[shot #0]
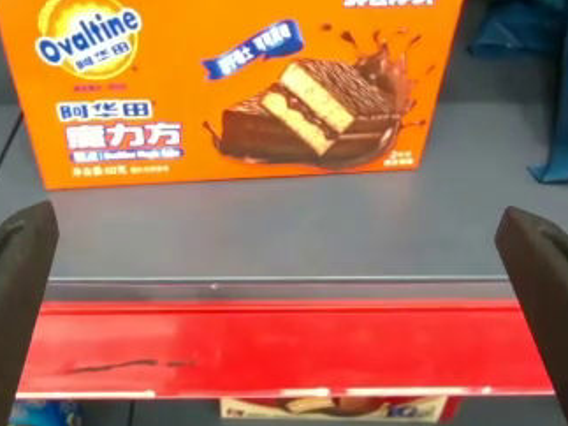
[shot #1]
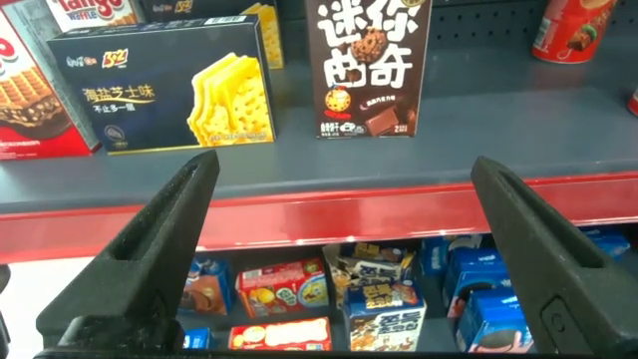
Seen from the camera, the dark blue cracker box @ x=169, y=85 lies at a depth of 0.269 meters.
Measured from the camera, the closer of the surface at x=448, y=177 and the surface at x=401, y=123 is the surface at x=448, y=177.
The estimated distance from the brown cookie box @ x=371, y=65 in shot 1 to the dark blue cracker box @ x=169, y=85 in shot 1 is 0.167 meters.
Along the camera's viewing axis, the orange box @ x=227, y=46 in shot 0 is 0.236 meters out.
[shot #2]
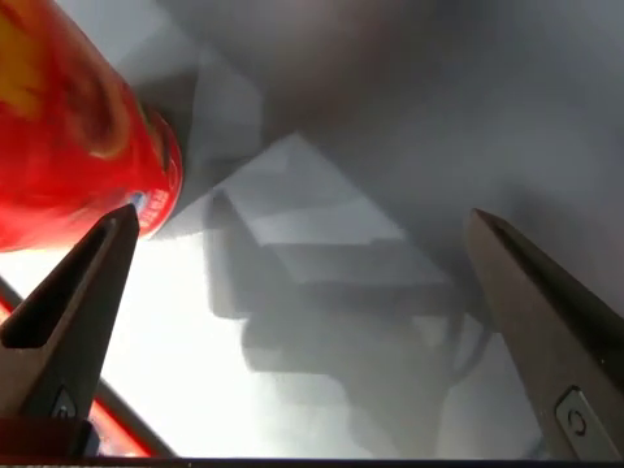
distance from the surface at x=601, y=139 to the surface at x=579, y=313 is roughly 0.154 meters
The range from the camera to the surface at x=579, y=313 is 0.089 meters.
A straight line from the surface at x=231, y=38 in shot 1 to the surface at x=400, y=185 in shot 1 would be 0.173 meters long.
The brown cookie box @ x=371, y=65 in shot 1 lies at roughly 0.262 meters from the camera.
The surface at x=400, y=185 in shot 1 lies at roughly 0.259 meters from the camera.
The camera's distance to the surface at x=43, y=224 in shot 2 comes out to 0.104 meters.
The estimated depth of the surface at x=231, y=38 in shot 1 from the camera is 0.249 meters.
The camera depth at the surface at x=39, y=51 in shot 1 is 0.259 meters.
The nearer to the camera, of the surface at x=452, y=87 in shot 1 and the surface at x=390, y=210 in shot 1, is the surface at x=390, y=210 in shot 1.
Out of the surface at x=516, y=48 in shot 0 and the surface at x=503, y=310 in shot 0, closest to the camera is the surface at x=503, y=310 in shot 0.
